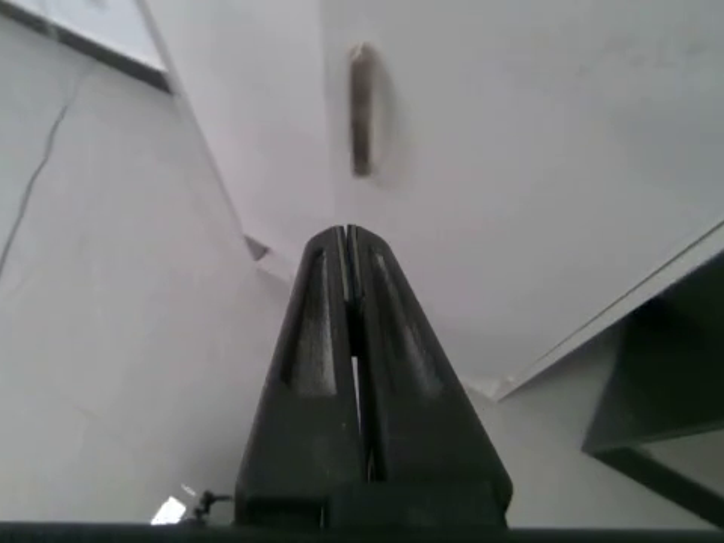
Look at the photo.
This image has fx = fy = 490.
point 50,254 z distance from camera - 1.039 m
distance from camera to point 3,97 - 1.223 m
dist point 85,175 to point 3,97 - 0.402 m
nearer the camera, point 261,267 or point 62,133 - point 261,267
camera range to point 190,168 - 1.088 m
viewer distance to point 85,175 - 1.113 m
